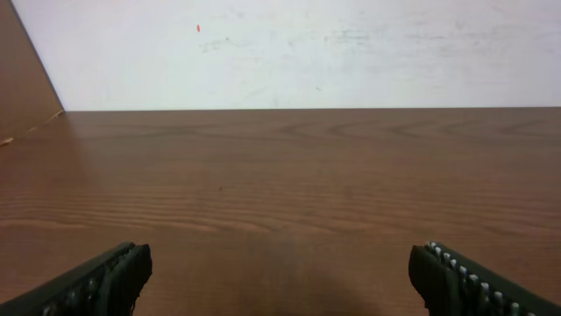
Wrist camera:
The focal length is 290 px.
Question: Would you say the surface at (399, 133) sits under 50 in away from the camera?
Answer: yep

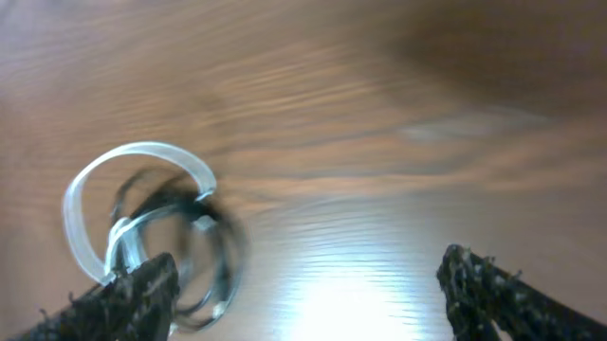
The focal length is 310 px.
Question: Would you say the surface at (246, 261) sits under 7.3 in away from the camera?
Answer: nope

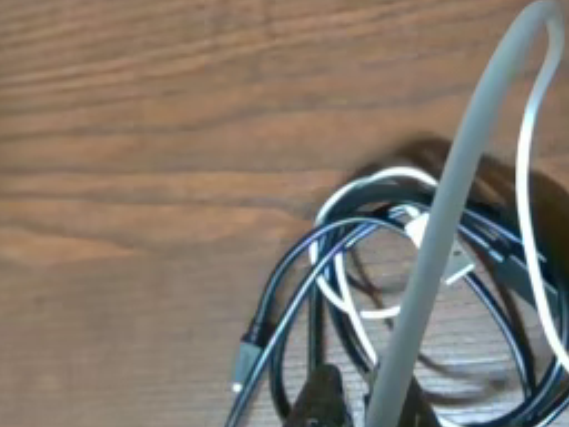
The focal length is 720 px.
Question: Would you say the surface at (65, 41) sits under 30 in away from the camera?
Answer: yep

